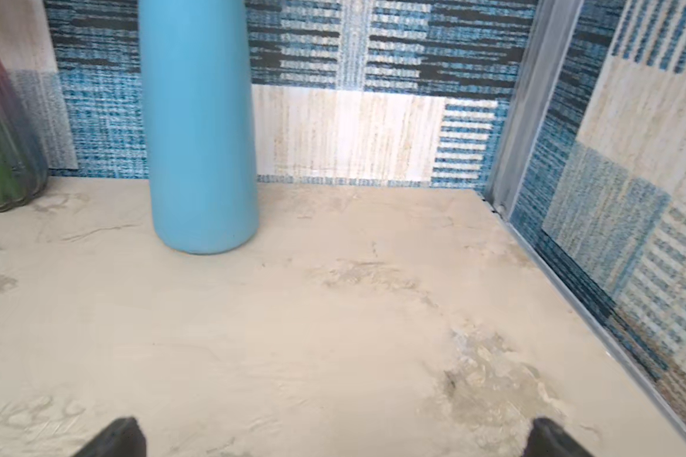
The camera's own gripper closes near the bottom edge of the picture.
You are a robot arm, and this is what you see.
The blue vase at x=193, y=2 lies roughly 28.0 cm from the fingertips.
